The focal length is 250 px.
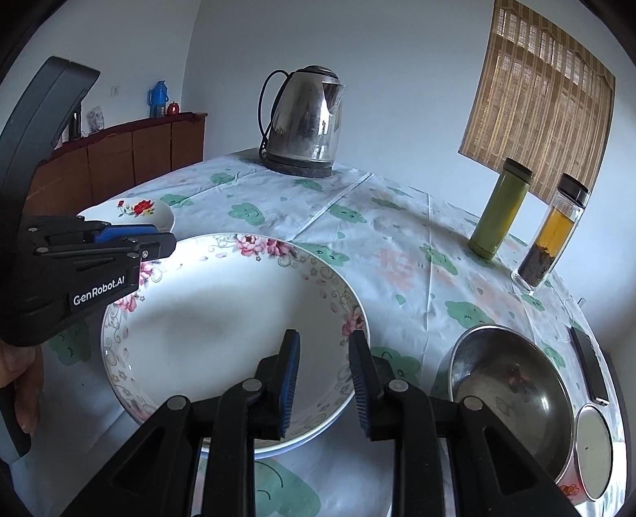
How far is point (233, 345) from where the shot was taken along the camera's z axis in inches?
6.12

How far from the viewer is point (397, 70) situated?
1252 millimetres

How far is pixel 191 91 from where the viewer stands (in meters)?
1.833

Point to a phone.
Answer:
[591,367]

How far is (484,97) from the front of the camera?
44.31 inches

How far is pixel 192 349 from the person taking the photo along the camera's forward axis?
0.144 meters

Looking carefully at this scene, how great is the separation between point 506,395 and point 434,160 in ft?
5.518

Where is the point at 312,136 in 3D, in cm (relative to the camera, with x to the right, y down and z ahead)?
(-1.2, -25.3, 47.5)

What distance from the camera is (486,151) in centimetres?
130.7

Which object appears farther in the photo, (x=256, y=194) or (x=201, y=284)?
(x=256, y=194)

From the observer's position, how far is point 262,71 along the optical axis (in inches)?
61.37

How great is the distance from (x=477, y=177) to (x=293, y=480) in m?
1.838

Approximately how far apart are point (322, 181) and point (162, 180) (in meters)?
0.315

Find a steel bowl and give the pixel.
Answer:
[511, 392]

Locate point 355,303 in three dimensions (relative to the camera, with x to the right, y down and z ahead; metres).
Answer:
(0.025, 0.031, 0.168)

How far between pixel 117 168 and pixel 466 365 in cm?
209.6

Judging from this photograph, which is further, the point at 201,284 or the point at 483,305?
the point at 483,305

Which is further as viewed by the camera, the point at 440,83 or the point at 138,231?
the point at 440,83

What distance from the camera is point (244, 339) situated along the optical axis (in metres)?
0.162

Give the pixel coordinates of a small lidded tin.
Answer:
(593,453)
